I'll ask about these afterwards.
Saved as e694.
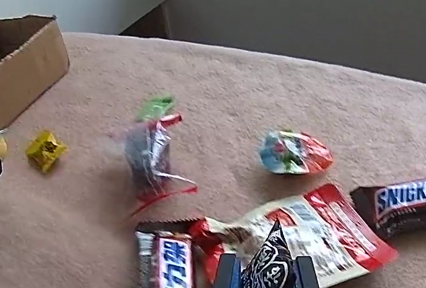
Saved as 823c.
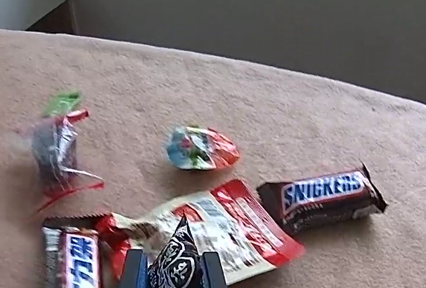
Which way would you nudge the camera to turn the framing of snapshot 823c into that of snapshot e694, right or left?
left
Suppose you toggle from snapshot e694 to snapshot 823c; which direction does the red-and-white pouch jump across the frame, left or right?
left
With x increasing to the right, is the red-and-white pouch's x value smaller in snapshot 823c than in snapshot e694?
yes
